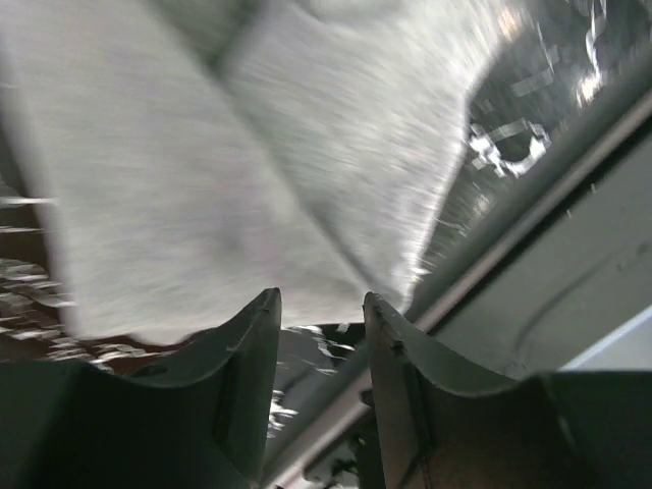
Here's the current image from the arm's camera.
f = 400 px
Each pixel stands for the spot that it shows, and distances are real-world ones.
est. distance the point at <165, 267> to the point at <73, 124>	7.3 centimetres.
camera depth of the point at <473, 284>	25.7 centimetres.
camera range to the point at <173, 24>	15.2 centimetres.
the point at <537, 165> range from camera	20.6 centimetres.
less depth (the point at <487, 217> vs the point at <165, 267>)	The point at <165, 267>.
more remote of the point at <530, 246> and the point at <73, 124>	The point at <530, 246>.
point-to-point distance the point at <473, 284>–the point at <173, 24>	21.6 centimetres.
